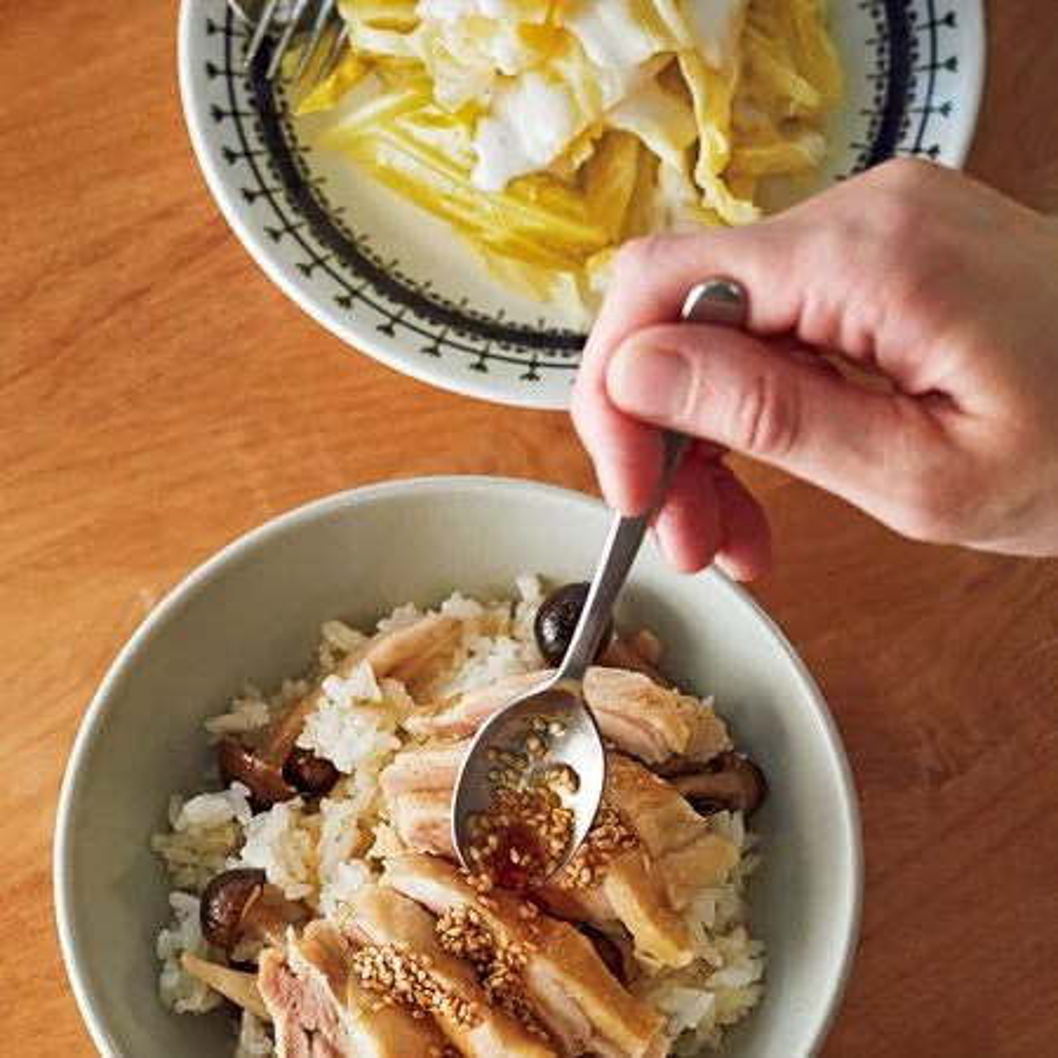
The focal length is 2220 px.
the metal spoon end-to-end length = 12.1 cm
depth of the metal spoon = 41.2 cm
